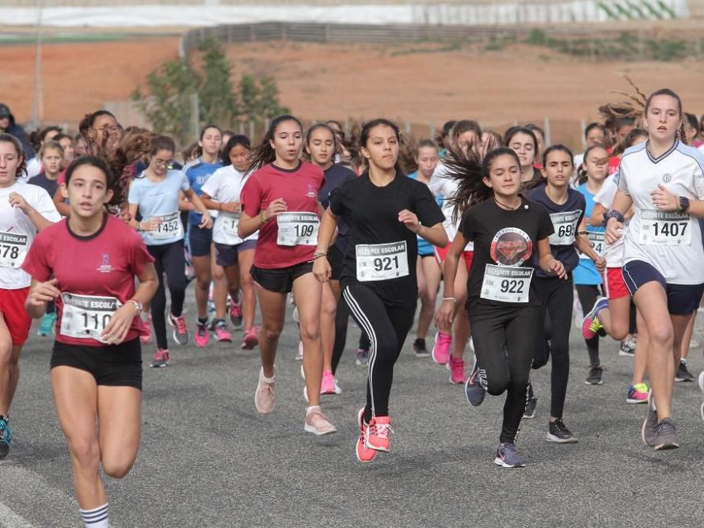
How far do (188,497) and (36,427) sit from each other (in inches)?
127

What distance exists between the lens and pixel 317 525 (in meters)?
9.74

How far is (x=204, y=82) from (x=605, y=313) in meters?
54.0

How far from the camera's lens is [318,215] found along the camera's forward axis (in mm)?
14056

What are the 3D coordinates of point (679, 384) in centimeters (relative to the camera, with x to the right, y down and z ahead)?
(238, 88, 1556)

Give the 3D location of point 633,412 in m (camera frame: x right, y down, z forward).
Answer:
(1.85, 0.97, 13.99)

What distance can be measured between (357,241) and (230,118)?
56908mm

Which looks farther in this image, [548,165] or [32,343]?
[32,343]

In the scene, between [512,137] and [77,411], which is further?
[512,137]

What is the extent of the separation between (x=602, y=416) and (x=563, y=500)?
11.6ft

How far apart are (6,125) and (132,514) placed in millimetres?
15966

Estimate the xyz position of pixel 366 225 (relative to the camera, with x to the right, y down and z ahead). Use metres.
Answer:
(0.08, -0.22, 11.90)

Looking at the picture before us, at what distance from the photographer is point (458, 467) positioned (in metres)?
11.6

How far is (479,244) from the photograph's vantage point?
11.8 meters

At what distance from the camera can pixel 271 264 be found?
1385cm

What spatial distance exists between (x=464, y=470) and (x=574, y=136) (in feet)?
170

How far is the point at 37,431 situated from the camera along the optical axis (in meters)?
13.4

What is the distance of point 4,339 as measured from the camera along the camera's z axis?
12.5 m

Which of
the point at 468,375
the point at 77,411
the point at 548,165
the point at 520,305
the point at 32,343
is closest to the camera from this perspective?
the point at 77,411

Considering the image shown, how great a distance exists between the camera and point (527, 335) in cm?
1164

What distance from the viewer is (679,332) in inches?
488

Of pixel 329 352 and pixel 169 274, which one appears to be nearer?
pixel 329 352

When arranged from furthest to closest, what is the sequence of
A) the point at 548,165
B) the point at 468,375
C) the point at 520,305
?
the point at 468,375
the point at 548,165
the point at 520,305
